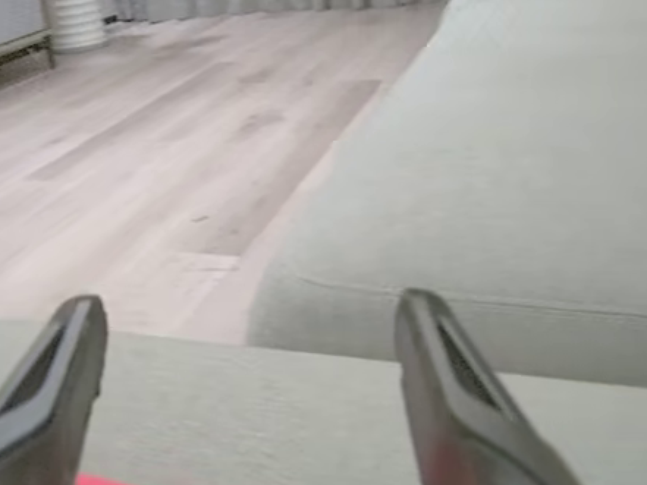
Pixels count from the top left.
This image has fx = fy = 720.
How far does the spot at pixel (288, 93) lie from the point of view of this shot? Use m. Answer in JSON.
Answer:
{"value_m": 2.27}
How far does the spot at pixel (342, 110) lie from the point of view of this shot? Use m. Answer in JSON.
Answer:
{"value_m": 2.04}
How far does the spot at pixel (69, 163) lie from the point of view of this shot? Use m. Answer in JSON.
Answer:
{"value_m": 1.82}
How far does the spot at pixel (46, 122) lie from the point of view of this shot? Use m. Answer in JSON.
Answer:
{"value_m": 2.22}
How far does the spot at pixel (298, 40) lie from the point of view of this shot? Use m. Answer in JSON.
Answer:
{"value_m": 3.00}
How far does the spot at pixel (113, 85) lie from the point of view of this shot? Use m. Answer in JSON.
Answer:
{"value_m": 2.56}
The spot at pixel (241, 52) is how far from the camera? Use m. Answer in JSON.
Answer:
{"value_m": 2.88}
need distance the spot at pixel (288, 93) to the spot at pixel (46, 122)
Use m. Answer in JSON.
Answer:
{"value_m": 0.77}
